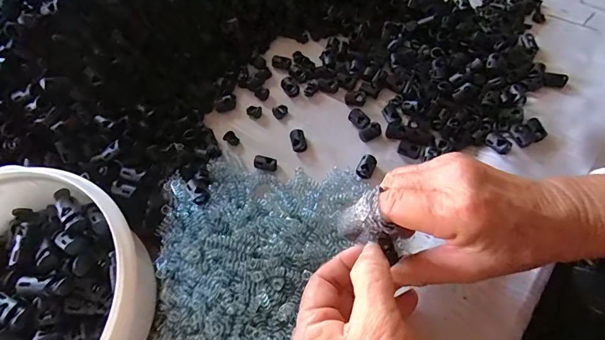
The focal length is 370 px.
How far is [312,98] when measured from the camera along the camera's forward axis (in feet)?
1.22

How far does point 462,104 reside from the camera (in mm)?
339

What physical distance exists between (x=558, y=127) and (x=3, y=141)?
1.475ft

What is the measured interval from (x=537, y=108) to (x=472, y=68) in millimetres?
67

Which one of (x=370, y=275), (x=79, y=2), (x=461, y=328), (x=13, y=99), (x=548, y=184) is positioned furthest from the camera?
(x=79, y=2)

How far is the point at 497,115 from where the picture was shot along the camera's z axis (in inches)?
12.97

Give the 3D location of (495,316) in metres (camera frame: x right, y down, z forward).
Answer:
(0.134, 0.102, 0.259)

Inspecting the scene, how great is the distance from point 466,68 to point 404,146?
0.10 meters

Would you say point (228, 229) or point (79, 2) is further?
point (79, 2)

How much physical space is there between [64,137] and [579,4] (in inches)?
19.83

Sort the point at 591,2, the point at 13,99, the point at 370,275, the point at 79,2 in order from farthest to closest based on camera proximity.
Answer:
the point at 591,2 → the point at 79,2 → the point at 13,99 → the point at 370,275

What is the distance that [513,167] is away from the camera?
31.4 cm

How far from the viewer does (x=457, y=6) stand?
0.38 metres

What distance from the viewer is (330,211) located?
30.2 cm

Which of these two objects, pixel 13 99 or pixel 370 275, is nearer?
pixel 370 275

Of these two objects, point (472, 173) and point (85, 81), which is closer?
point (472, 173)

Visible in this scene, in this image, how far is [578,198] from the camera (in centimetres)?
21.5

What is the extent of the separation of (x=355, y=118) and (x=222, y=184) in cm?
13.8

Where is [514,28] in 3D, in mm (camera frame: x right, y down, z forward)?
(213, -142, 373)

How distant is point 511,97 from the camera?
333mm

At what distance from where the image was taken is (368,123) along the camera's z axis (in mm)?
346

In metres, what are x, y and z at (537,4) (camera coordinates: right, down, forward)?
(0.245, -0.173, 0.388)

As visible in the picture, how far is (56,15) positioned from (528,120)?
1.351 ft
